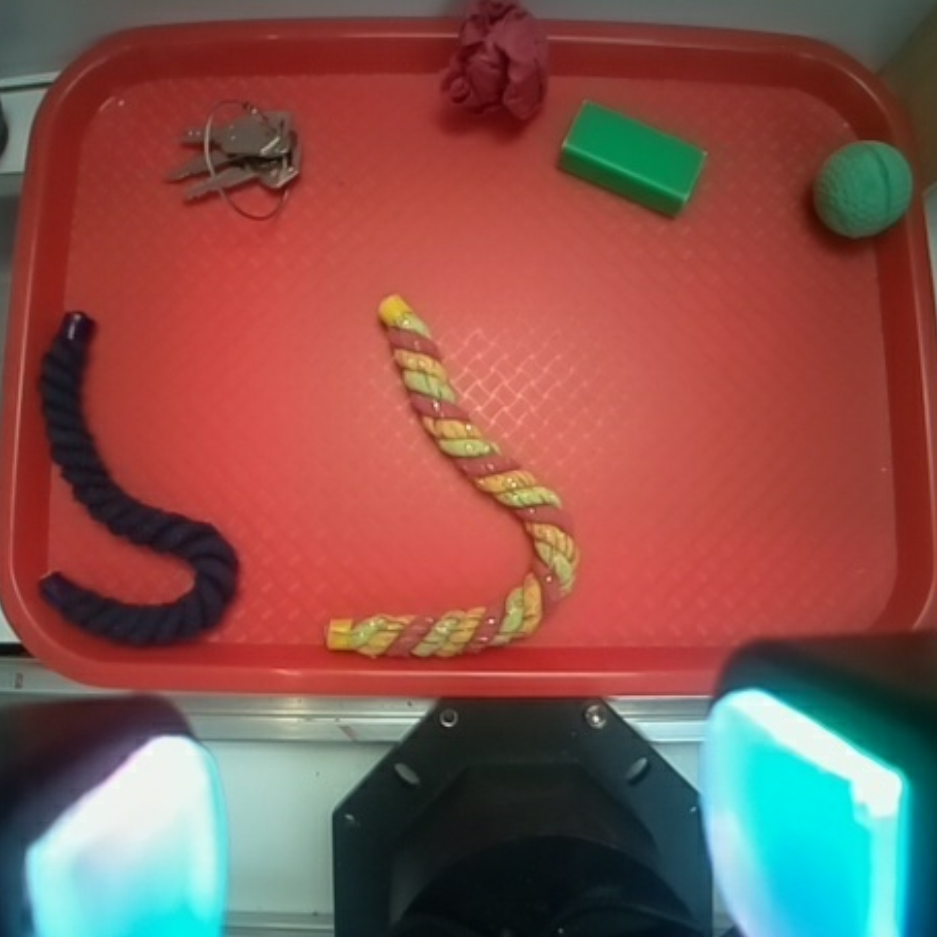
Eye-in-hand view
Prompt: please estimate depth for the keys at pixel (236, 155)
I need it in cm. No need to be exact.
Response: 31 cm

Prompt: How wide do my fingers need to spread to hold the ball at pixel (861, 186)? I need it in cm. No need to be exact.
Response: 4 cm

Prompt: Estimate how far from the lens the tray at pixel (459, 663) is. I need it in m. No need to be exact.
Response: 0.28 m

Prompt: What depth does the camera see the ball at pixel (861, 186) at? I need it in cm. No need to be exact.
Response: 29 cm

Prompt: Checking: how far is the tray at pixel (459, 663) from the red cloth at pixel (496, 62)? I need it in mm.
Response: 253 mm

